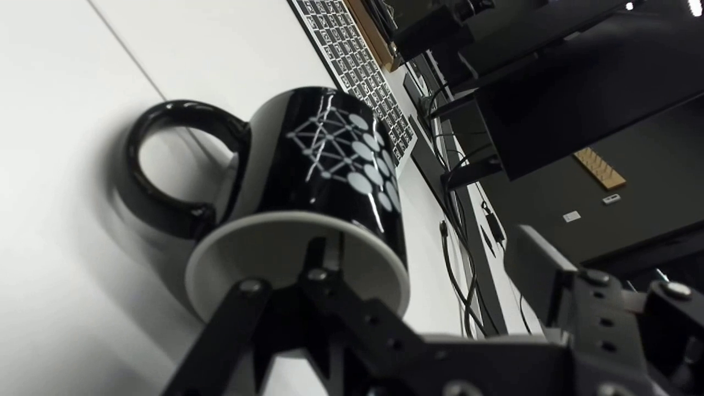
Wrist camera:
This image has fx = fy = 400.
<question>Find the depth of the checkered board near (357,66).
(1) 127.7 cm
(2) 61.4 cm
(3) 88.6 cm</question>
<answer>2</answer>
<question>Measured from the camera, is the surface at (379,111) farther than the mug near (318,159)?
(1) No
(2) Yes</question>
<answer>2</answer>
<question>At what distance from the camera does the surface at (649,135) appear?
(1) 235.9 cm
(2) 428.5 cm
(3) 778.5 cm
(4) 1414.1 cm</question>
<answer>2</answer>
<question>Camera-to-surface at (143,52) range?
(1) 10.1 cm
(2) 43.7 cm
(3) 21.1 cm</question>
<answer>3</answer>
